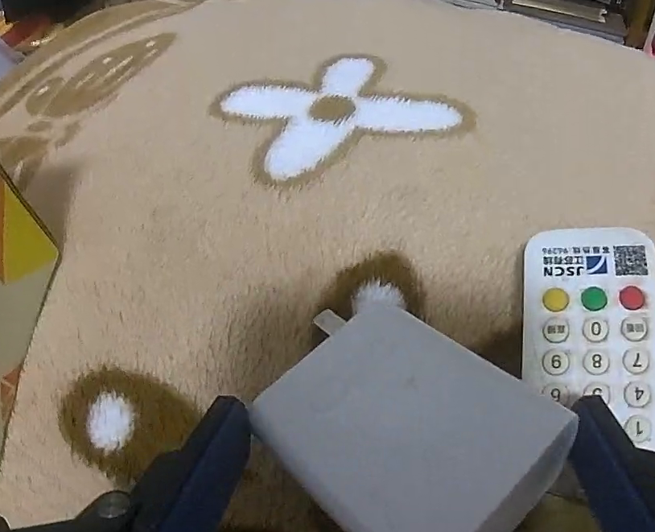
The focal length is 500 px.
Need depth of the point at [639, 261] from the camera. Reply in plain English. 0.126m, roughly.
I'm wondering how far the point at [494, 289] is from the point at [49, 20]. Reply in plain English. I get 0.981m.
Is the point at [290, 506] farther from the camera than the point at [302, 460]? yes
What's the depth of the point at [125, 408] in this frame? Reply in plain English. Roughly 0.142m.
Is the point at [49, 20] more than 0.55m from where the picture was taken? yes
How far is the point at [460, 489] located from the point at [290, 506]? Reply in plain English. It's about 0.057m.
